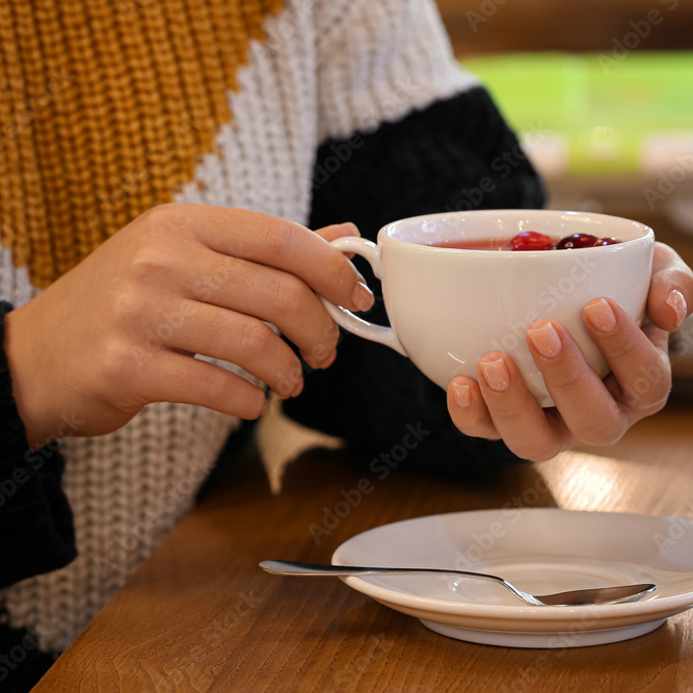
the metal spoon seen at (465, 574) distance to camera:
57.4 cm
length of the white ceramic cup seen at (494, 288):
11.8 cm
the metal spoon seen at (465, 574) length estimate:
14.3 cm
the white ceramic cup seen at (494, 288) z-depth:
53.3 cm
